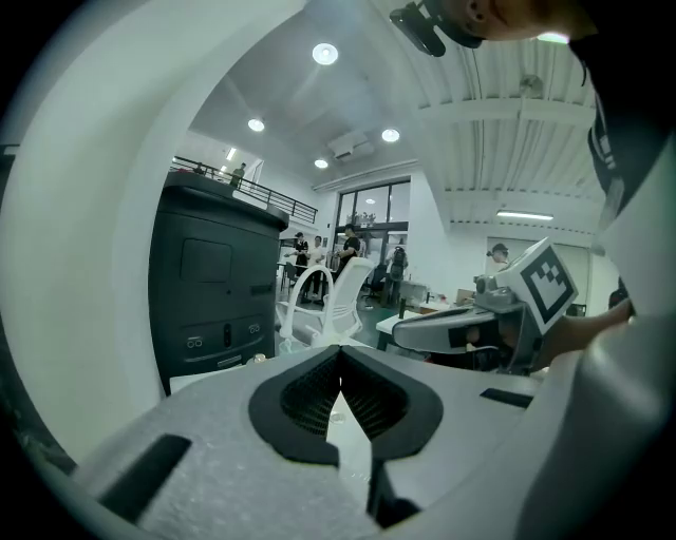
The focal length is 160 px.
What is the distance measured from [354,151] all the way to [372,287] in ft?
15.979

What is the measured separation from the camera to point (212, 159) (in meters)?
3.981

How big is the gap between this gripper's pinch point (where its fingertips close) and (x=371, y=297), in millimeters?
4848

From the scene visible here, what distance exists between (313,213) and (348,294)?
290.86 inches

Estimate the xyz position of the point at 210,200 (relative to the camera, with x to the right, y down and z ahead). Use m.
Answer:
(-0.378, -0.199, 0.378)

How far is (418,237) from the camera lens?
480.5cm

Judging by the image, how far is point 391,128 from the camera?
11.978 feet

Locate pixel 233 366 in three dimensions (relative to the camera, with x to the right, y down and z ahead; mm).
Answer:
(-385, 368, 471)

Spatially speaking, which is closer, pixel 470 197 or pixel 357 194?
pixel 470 197

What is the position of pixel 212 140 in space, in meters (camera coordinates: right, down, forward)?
(-4.268, -4.341, 3.693)

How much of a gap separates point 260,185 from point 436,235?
657.2 centimetres

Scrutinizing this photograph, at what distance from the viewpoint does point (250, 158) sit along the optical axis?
503.3 cm

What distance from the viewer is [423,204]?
4.757m

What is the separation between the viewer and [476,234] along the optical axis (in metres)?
3.819

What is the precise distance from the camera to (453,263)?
13.708 ft

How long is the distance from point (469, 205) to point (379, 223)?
3.401 meters

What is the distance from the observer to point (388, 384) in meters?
0.060

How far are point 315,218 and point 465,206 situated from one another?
6.401 meters

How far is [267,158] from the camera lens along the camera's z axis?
543.9cm

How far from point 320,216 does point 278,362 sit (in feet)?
26.217

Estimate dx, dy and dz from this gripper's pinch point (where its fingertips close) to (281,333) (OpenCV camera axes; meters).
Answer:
(-0.137, 0.098, 0.226)

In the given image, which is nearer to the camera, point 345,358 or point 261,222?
point 345,358

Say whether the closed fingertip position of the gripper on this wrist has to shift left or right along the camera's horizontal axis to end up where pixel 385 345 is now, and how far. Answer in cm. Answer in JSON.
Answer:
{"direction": "right", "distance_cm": 32.1}

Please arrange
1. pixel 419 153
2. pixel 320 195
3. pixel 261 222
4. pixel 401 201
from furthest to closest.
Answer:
pixel 320 195
pixel 401 201
pixel 419 153
pixel 261 222

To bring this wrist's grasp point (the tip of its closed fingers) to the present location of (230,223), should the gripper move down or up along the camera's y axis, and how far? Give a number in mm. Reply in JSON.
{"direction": "up", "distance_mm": 199}

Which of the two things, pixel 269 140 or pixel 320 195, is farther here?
pixel 320 195

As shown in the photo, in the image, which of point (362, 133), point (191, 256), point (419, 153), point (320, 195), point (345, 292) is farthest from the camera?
point (320, 195)
